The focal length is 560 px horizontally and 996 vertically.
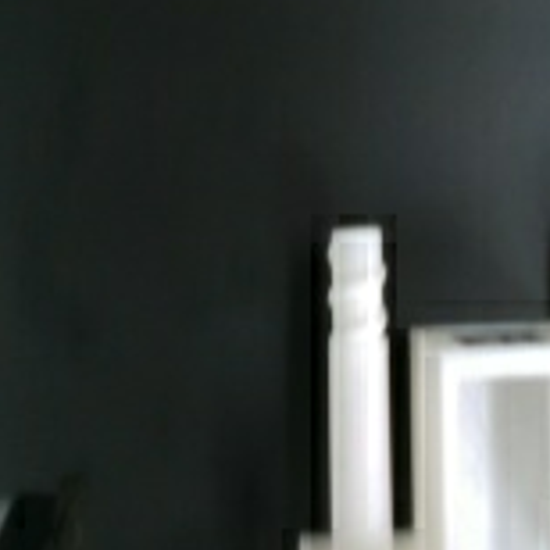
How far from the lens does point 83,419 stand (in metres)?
0.154

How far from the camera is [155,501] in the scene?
0.154 metres

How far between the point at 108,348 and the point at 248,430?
0.039m

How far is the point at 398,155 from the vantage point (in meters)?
0.151

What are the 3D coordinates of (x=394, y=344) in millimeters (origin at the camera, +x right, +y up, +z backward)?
(33, -11, -153)

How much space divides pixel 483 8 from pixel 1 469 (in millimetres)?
147

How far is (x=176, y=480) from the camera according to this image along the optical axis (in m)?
0.154

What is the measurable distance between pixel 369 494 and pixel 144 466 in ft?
0.198

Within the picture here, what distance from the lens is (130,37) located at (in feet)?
0.495

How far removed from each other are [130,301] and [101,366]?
0.012 metres

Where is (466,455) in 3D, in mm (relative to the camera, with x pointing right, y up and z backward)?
(52, -27, -152)

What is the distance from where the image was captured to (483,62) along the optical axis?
0.494 feet

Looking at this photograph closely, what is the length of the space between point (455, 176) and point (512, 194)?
16 mm

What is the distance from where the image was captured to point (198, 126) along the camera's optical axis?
0.151m

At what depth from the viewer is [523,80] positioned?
0.494ft

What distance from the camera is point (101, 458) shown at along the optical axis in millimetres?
154

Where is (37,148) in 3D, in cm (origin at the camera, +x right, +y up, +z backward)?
(-6.3, 1.9, -15.2)

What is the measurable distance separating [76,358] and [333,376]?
69mm
